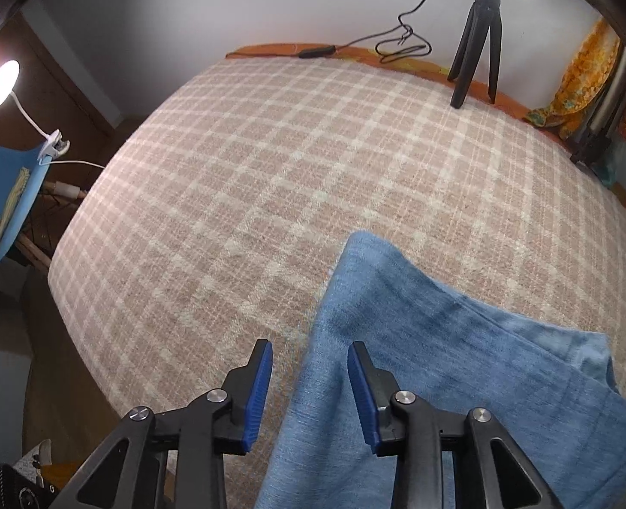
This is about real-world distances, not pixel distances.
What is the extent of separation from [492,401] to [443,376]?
4.7 centimetres

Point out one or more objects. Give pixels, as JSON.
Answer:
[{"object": "lit clip lamp", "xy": [3, 82]}, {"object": "black tripod", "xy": [475, 43]}, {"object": "loose black cable", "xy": [405, 38]}]

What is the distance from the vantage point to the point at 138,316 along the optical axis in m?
0.21

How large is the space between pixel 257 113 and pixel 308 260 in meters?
0.22

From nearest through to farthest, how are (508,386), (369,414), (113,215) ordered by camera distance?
1. (369,414)
2. (508,386)
3. (113,215)

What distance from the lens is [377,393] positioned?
0.250 feet

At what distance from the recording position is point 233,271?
0.21m

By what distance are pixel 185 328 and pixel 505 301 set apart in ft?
0.88

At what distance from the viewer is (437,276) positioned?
18.8cm

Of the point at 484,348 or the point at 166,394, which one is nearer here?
the point at 484,348

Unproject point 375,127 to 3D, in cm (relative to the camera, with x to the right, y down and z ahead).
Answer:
(6.9, -14.0, 26.1)

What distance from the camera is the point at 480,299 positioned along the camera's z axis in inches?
6.92

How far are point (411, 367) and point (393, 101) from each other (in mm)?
294

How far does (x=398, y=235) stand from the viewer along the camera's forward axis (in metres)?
0.21

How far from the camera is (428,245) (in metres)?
0.20

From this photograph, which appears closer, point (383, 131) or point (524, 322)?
point (524, 322)

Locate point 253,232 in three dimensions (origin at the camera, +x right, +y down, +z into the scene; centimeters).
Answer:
(-5.2, -2.0, 22.8)

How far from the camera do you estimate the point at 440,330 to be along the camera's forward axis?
0.526 ft
